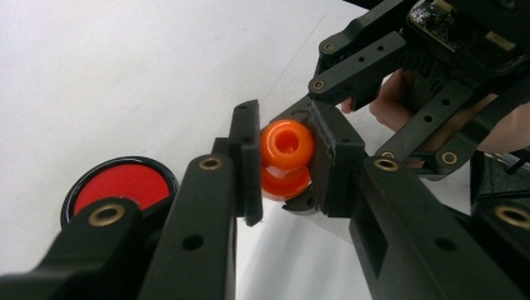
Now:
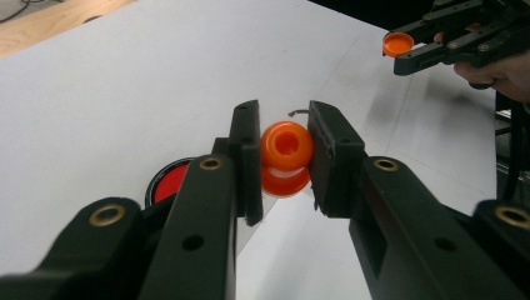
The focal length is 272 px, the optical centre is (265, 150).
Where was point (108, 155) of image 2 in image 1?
[20, 158]
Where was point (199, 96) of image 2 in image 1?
[140, 84]
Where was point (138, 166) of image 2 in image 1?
[59, 170]
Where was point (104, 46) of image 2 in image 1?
[24, 25]
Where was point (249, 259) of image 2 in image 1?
hidden
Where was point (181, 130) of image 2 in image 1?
[117, 124]
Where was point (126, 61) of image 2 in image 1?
[52, 44]
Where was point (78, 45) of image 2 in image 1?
out of view
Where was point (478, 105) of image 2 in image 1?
hidden
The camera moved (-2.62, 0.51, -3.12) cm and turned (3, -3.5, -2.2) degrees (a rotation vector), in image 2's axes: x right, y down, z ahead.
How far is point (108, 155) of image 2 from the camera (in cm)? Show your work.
Same point in image 1: (20, 158)
Lens distortion: small
Without the rotation = (20, 158) rotated by (-3, 3.5, 2.2) degrees = (48, 163)
Parallax in x = 48 − 108 = -60 px
Pixels from centre = 48 − 265 = -217 px
Depth = (focal length × move right − pixels from centre × move ahead) / parallax = (272 × (-2.62) − (-217) × (-3.12)) / (-60) = (-712.64 − 677.04) / (-60) = -1389.68 / (-60) = 23.2 cm
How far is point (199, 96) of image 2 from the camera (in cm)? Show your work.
Same point in image 1: (140, 84)
Lens distortion: small
Without the rotation = (140, 84) rotated by (-3, 3.5, 2.2) degrees = (163, 96)
Parallax in x = 163 − 199 = -36 px
Pixels from centre = 163 − 265 = -102 px
Depth = (focal length × move right − pixels from centre × move ahead) / parallax = (272 × (-2.62) − (-102) × (-3.12)) / (-36) = (-712.64 − 318.24) / (-36) = -1030.88 / (-36) = 28.6 cm
